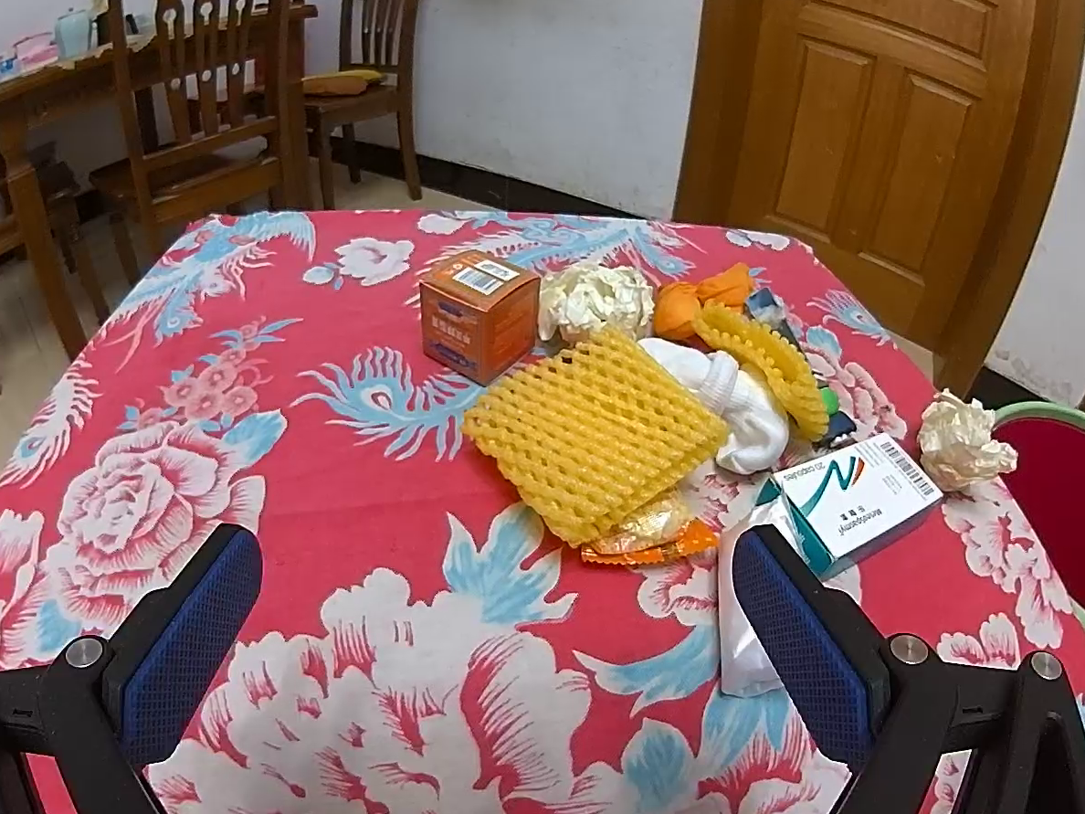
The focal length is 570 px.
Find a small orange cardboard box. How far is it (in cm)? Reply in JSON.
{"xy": [477, 304], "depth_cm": 26.2}
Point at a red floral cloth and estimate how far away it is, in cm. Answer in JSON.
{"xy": [451, 721], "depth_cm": 15.5}
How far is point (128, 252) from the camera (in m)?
1.229
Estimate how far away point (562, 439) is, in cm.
21.5
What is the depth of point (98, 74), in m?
0.772
